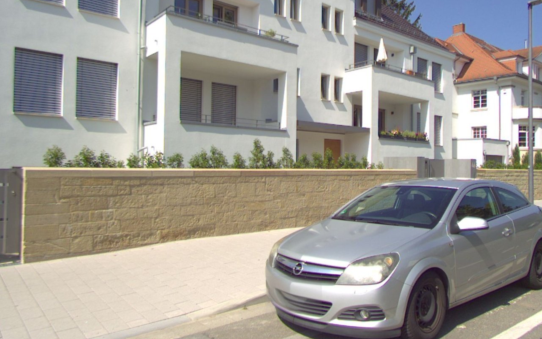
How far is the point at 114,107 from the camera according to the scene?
12744 mm

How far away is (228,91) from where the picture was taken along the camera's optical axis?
15823 mm

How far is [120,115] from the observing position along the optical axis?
12.8 metres

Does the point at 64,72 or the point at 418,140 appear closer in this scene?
the point at 64,72

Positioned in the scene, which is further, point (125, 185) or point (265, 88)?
point (265, 88)

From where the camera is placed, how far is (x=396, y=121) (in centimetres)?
2212

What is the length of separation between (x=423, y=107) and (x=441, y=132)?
13.9 ft

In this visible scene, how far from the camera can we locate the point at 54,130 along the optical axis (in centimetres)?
1163

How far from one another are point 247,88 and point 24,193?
36.0 ft

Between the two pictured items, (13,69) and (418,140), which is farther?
(418,140)

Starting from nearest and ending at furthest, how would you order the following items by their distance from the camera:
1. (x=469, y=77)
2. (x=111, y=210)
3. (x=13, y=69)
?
(x=111, y=210), (x=13, y=69), (x=469, y=77)

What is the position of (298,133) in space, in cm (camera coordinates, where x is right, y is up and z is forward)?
(114, 142, 1721)

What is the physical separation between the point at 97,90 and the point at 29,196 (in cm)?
708

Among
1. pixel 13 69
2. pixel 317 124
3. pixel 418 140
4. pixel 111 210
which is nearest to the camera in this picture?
pixel 111 210

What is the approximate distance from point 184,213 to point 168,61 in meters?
6.03

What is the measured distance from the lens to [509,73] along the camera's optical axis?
104 ft

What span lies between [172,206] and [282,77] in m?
8.73

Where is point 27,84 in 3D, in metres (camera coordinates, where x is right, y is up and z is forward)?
(-6.54, 2.20, 11.33)

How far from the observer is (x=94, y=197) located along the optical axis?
6.66m

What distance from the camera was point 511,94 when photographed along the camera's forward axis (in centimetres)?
3248

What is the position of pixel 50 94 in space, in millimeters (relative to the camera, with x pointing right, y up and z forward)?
(-6085, 2004, 11668)

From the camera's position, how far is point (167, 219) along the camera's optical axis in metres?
7.41

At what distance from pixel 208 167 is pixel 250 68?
21.9ft
